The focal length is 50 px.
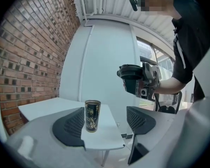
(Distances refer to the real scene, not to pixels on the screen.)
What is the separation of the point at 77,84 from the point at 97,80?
300 millimetres

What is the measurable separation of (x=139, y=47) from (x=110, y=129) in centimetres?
186.7

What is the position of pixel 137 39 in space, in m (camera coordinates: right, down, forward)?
(1.014, -1.343, 1.163)

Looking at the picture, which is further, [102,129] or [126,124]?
[126,124]

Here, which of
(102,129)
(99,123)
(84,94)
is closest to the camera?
(102,129)

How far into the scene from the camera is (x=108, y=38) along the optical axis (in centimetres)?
81.4

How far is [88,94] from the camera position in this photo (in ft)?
2.519

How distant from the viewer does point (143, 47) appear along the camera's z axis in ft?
3.867

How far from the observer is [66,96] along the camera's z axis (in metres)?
0.742

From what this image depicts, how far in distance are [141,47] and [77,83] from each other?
1857mm

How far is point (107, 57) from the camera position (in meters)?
0.800

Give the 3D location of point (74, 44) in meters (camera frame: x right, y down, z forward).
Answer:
(-0.592, -0.751, 0.778)

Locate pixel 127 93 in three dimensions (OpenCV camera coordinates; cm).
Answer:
(35.0, 15.4, 79.4)

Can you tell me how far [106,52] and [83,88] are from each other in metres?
0.681

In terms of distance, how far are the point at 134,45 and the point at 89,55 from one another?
2.958 feet

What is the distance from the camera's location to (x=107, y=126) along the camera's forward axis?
297 mm

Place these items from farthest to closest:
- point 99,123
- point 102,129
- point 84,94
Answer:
1. point 84,94
2. point 99,123
3. point 102,129

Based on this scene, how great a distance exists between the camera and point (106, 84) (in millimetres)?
786

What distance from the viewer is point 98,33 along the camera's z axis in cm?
80.8

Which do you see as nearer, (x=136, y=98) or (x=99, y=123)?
(x=99, y=123)

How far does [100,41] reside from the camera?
802mm

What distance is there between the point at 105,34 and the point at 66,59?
0.887m
